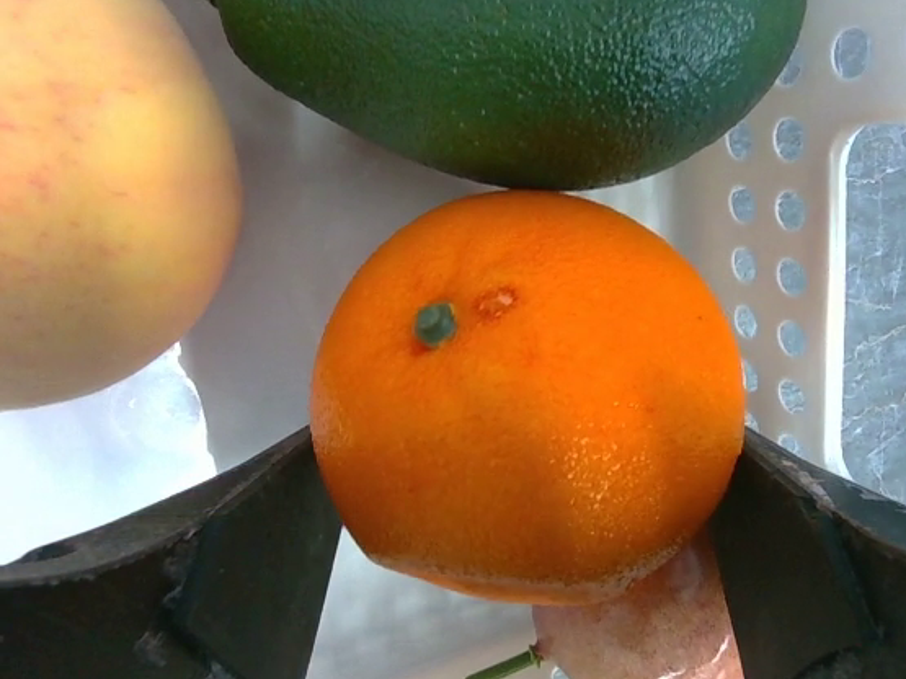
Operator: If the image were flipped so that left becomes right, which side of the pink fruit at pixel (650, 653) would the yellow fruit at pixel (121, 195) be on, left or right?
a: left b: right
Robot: b: right
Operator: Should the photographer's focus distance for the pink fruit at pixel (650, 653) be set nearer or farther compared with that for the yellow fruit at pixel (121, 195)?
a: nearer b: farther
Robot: b: farther
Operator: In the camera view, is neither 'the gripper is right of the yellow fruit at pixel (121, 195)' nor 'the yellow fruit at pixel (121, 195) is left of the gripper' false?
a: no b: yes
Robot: b: yes
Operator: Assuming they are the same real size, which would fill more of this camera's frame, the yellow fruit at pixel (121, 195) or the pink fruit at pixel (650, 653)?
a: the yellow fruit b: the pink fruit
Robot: a: the yellow fruit
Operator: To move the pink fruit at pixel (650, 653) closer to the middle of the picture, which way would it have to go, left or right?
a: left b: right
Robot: a: left
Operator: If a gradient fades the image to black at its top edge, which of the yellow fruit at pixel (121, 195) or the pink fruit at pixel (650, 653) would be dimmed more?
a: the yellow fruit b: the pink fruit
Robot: a: the yellow fruit
